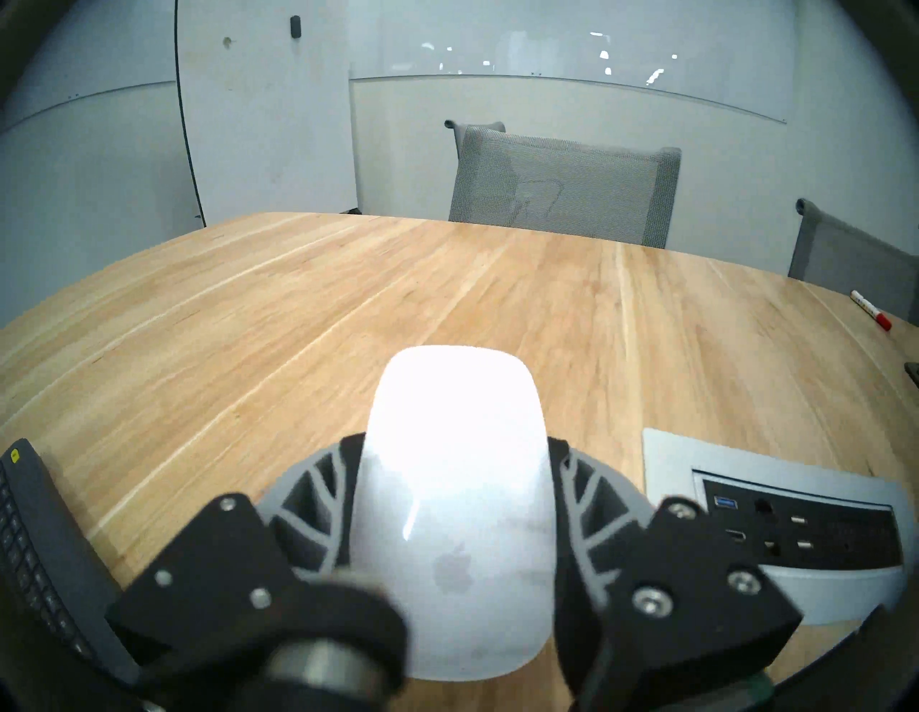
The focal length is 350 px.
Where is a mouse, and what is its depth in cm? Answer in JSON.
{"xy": [455, 472], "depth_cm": 9.7}
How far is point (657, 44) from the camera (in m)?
1.538
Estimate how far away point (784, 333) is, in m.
0.357
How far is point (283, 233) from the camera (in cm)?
59.2
